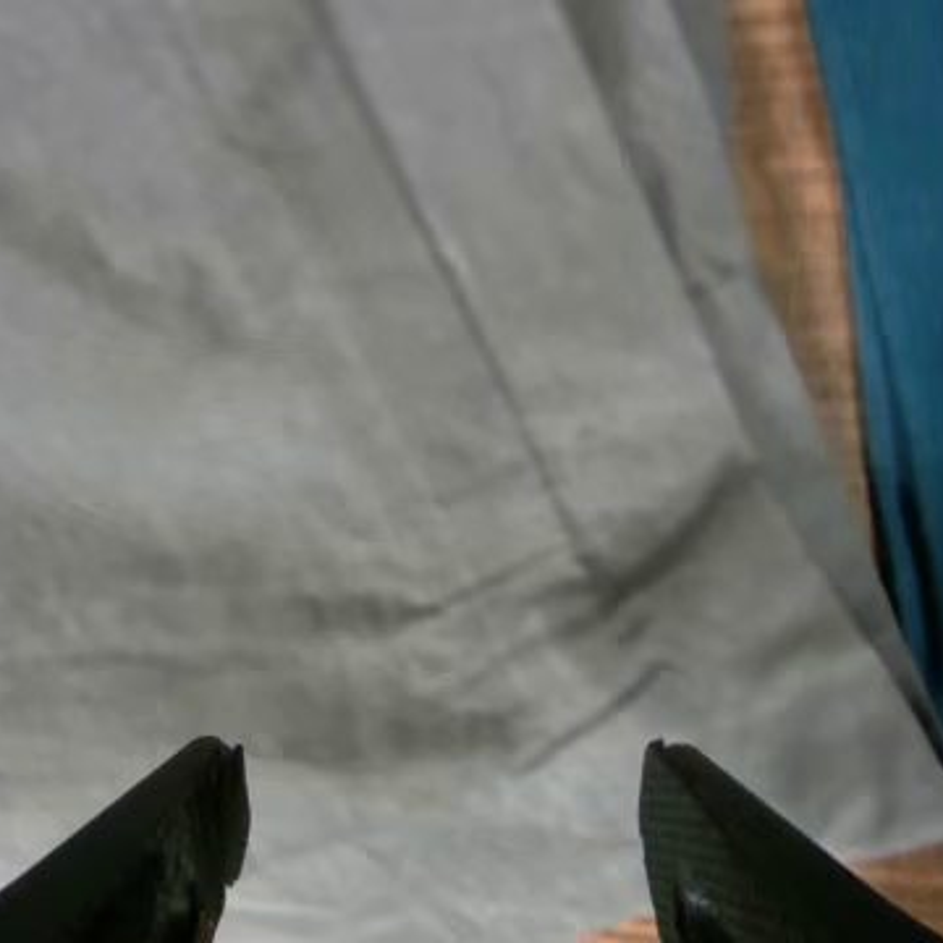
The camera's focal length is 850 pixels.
| left or right from the gripper to the grey cloth at (208,396) | left |
| the grey cloth at (208,396) distance from lens (mm) | 162 |
| fingers-to-grey cloth at (208,396) vertical offset, gripper frame (mm) | up by 16 |
